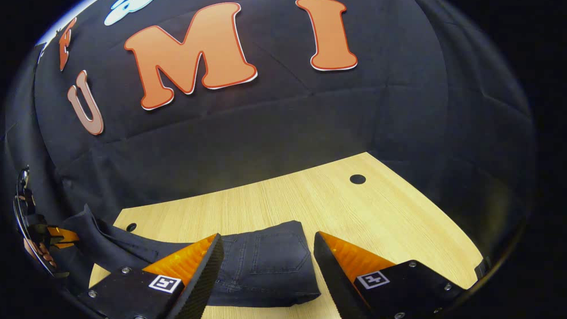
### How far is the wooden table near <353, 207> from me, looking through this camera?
roughly 18.7 inches

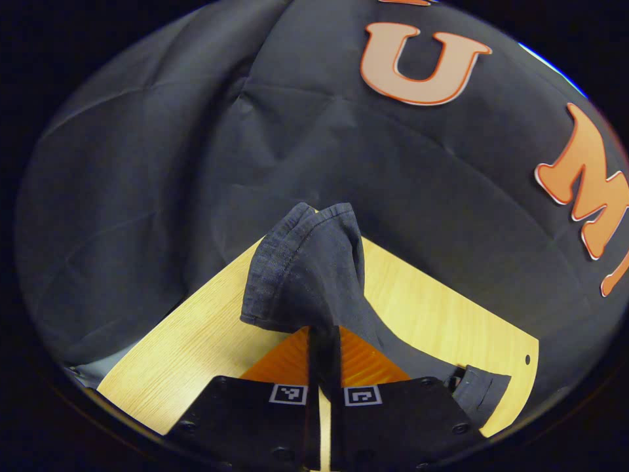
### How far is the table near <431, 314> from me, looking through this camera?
roughly 15.6 inches

